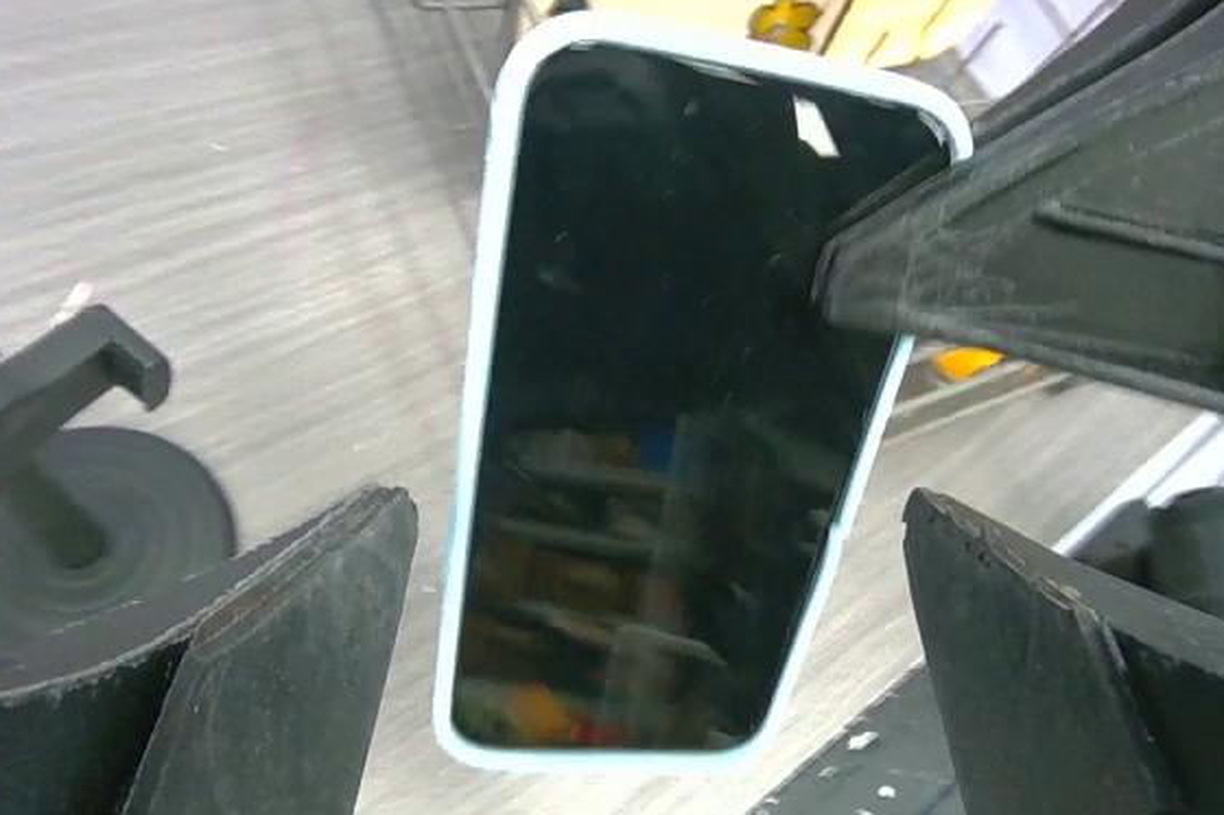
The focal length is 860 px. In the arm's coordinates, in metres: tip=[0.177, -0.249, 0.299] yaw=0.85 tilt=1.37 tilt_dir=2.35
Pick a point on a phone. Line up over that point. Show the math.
Phone: at (672, 427)
Spot straight below the gripper: (641, 526)
Error right in the picture ≈ 0.001 m
Error up in the picture ≈ 0.013 m
Picture right, in the arm's axes = (cos(yaw), sin(yaw)) = (cos(0.85), sin(0.85)) = (0.660, 0.751)
Picture up, in the arm's axes = (-sin(yaw), cos(yaw)) = (-0.751, 0.660)
Move = error right * picture right + error up * picture up = 0.001 * (0.660, 0.751) + 0.013 * (-0.751, 0.660) = (-0.009, 0.009) m
Goal = tip + move = (0.177, -0.249) + (-0.009, 0.009) = (0.168, -0.240) m
Length of the move = sqrt((-0.009)^2 + 0.009^2) = 0.013 m
Already lined up (within 0.02 m)? 0.013 < 0.02, so yes
